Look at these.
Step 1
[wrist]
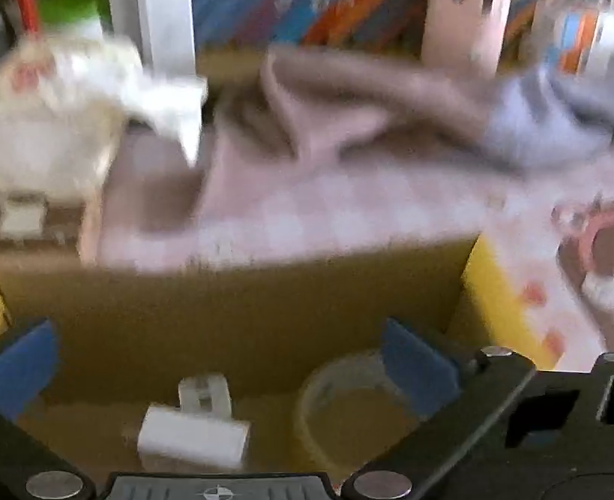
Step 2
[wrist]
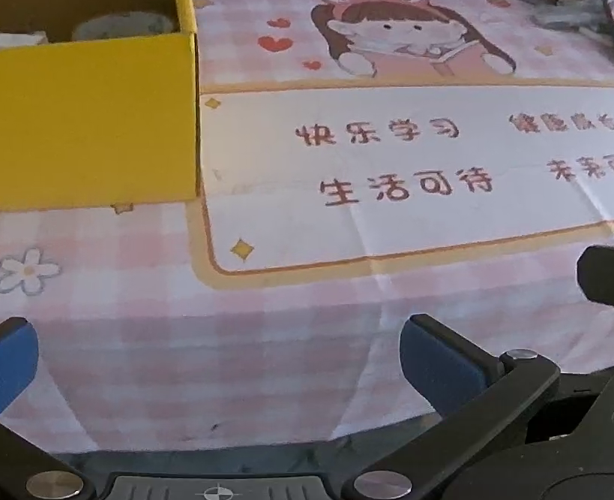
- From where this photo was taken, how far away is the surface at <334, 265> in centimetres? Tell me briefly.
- The camera is separated from the surface at <334, 265> by 33.3cm.
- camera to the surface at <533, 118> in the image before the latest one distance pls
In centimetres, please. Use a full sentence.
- The surface at <533, 118> in the image before the latest one has a depth from the camera of 47.9cm.
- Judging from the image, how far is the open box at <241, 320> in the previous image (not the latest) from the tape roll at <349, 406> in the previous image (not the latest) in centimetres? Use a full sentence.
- As the crow flies, the open box at <241, 320> in the previous image (not the latest) to the tape roll at <349, 406> in the previous image (not the latest) is 9.5cm.
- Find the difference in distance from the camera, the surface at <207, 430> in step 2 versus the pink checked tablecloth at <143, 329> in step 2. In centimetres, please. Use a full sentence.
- From the viewpoint, the surface at <207, 430> in step 2 is farther than the pink checked tablecloth at <143, 329> in step 2 by approximately 10.2cm.
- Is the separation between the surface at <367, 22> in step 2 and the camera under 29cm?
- no
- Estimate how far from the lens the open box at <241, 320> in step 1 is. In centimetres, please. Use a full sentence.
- The camera sees the open box at <241, 320> in step 1 at a depth of 26.8cm.
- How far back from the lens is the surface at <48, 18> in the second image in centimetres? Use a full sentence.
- The distance between the lens and the surface at <48, 18> in the second image is 42.7cm.
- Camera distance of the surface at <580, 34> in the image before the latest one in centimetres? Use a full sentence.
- Along the camera's viewing axis, the surface at <580, 34> in the image before the latest one is 55.0cm out.
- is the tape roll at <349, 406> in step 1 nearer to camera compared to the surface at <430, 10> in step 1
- yes
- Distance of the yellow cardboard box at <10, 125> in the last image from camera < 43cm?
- yes
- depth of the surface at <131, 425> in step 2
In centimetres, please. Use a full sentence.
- The image puts the surface at <131, 425> in step 2 at a depth of 37.6cm.
